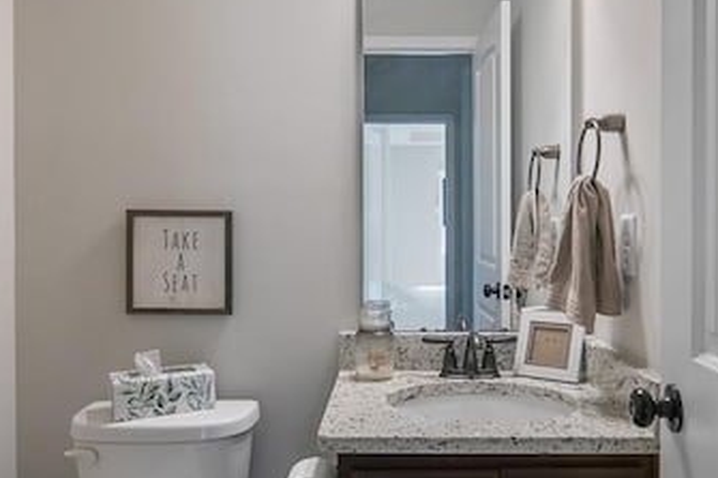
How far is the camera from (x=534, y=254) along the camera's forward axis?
1720 millimetres

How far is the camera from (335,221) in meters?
1.90

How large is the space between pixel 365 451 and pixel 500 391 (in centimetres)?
53

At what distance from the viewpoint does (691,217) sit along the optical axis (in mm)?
881

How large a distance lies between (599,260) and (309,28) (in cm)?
99

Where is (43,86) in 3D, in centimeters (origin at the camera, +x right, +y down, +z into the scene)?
(-86, -42, 192)

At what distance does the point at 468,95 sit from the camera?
186cm

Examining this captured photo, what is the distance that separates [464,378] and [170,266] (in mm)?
845

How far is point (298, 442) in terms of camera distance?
1.91 meters

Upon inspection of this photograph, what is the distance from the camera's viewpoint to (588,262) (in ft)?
4.78

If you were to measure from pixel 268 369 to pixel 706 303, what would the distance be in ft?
4.22

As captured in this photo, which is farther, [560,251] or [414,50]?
[414,50]

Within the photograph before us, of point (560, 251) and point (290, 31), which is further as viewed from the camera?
point (290, 31)

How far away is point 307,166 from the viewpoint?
1897mm

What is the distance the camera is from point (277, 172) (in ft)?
6.24

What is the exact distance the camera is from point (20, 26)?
1.91 m

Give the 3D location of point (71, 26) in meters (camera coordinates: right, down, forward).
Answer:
(-0.78, -0.58, 1.91)

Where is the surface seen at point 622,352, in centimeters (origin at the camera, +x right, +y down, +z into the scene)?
(60, 26, 153)

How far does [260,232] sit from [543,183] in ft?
2.55

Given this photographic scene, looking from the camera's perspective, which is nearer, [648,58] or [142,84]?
[648,58]

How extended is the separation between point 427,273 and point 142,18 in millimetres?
1046
